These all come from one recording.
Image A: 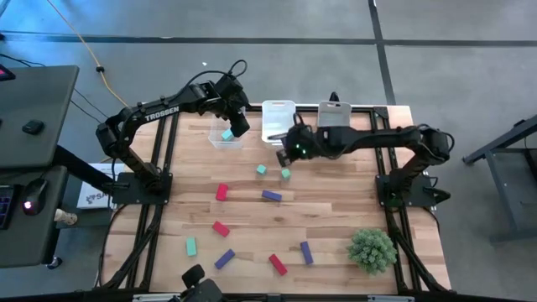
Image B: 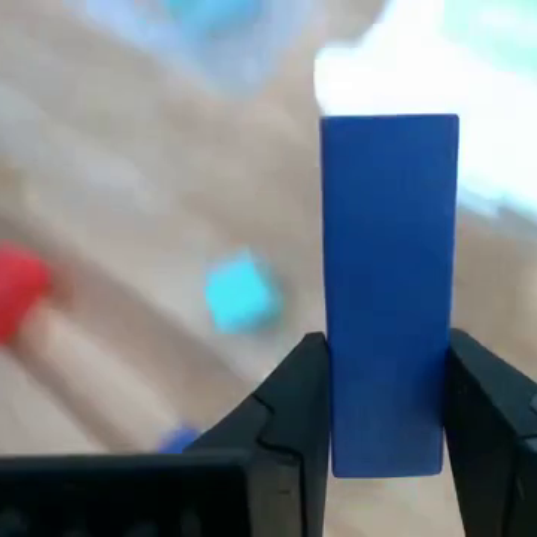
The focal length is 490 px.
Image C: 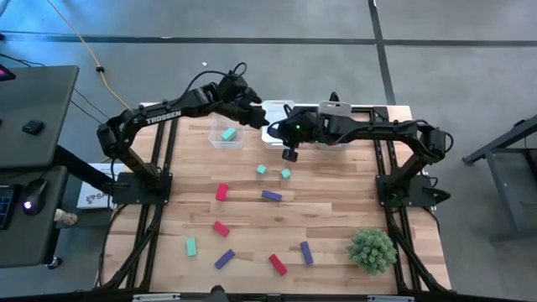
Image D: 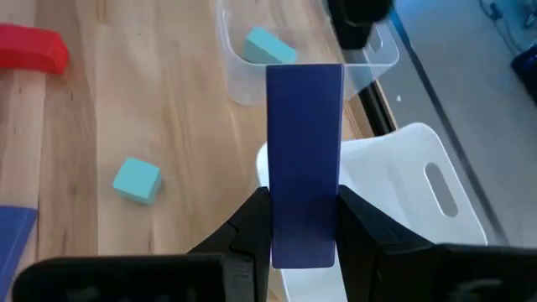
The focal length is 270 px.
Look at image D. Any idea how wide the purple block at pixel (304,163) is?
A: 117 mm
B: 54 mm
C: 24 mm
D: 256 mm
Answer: C
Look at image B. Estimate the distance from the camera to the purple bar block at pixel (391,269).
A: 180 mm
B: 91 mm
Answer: B
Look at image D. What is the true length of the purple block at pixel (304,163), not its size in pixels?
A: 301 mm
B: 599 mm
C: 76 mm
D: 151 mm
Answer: C
